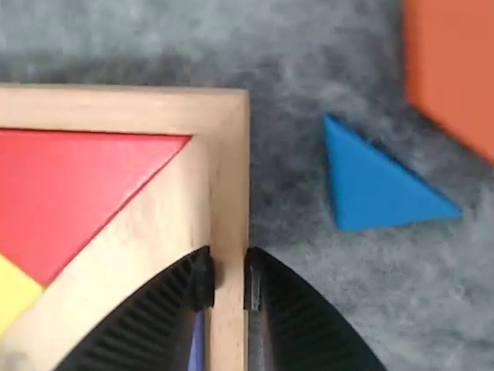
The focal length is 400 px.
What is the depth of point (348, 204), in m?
0.112
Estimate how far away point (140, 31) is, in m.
0.105
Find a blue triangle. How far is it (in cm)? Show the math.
Location: (375, 183)
Opposite edges: (348, 230), (396, 160)
Apparent span = sqrt((396 - 348)^2 + (230 - 160)^2) = 85 px
Real span: about 2.4 cm
Distance from the camera = focal length * real span / apparent span = 400 * 2.4 / 85 = 11.3 cm
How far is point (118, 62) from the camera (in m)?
0.108
